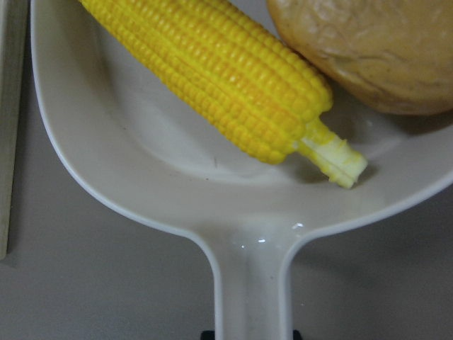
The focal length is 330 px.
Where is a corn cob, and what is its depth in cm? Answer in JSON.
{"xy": [263, 97], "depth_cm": 13.7}
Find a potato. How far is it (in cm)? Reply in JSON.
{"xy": [386, 49], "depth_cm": 11.7}
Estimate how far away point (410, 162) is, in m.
0.146
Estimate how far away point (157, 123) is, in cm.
20.5
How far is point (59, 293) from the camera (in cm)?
24.2
